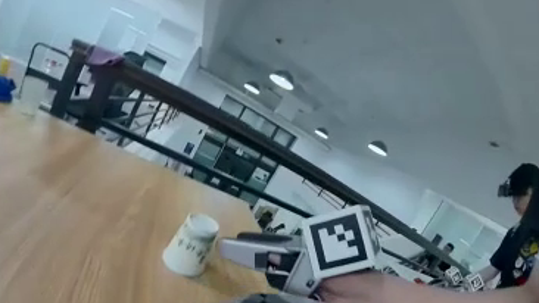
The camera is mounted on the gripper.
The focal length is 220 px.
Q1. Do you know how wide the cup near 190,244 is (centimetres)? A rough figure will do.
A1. ~6 centimetres

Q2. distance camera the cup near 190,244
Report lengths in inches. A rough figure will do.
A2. ~13 inches

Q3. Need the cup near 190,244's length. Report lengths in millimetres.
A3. ~111 millimetres

